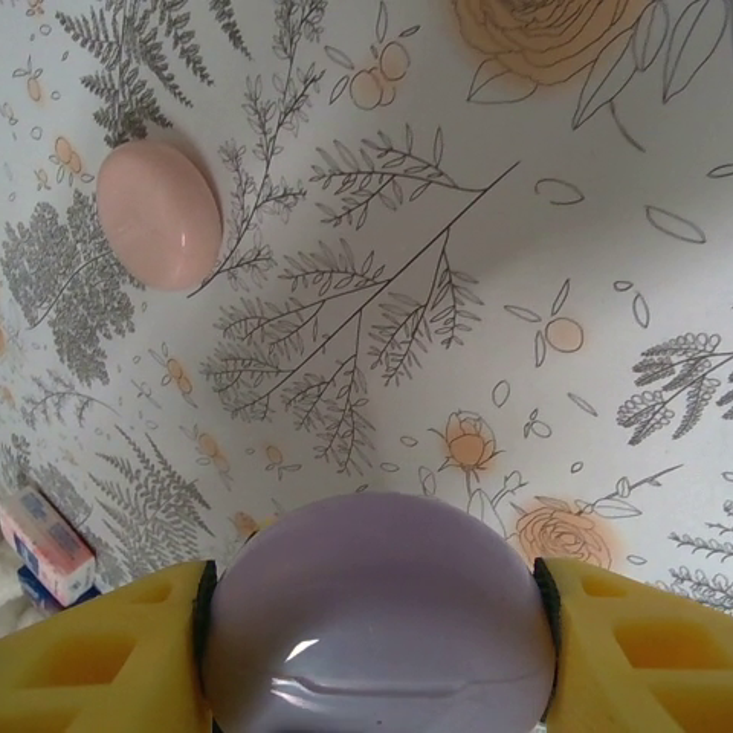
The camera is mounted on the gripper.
| distance from fingertips to the purple case at x=379, y=634 | 0.8 in. |
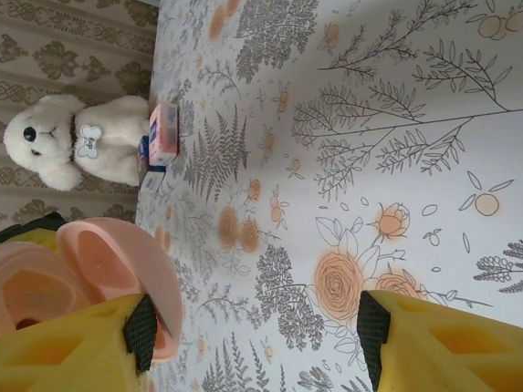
| distance from fingertips to the open lid at x=123, y=264 | 1.4 in. |
